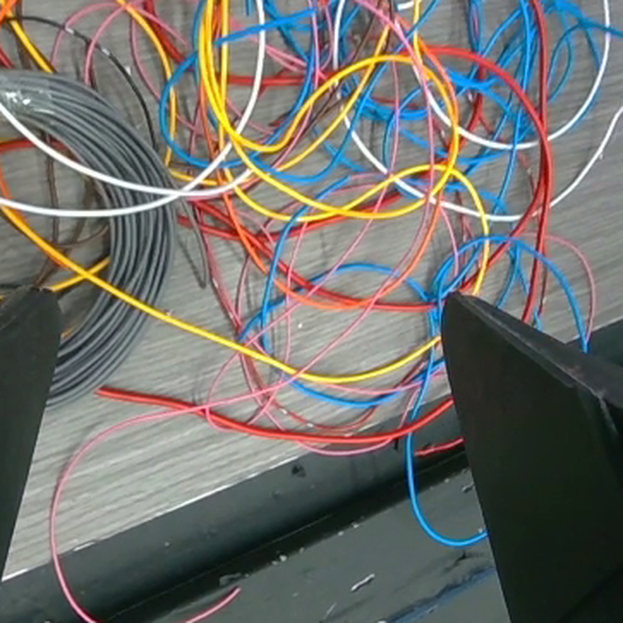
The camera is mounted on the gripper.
measured depth of the grey coil: 21.6cm
the grey coil side relative to gripper (left/right): Left
